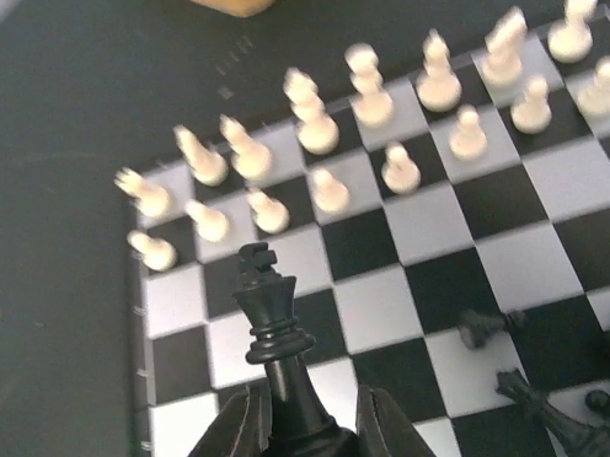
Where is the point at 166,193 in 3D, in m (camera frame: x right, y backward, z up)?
(-0.075, -0.259, 0.019)

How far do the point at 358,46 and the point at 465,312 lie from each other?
7.03 inches

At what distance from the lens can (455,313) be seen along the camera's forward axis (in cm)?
19.5

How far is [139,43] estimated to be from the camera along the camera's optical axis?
1.165ft

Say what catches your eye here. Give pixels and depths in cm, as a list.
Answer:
- upright black king (281, 337): 8.7 cm

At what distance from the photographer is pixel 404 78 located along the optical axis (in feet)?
0.828

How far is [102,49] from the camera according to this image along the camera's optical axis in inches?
14.39

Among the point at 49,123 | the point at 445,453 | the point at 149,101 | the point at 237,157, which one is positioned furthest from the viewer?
the point at 49,123

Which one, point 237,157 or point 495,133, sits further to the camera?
point 237,157

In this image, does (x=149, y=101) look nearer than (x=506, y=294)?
No

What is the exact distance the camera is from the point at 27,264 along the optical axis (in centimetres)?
29.6

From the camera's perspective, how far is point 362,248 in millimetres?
218

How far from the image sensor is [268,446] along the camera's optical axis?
3.38 inches

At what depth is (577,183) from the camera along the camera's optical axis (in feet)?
0.667

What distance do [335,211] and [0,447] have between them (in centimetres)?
21.8

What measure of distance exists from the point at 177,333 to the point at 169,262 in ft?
0.125

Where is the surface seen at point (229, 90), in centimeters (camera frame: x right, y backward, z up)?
(-4.8, -30.6, 8.7)

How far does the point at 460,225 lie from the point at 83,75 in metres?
0.299
